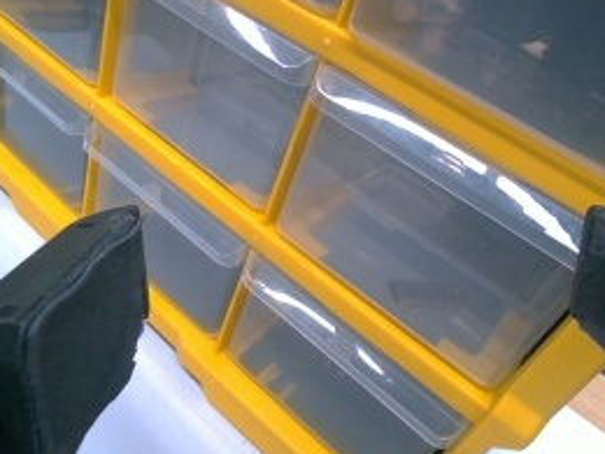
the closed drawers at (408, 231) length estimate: 11.0 centimetres.
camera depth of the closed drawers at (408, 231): 19.2 centimetres.
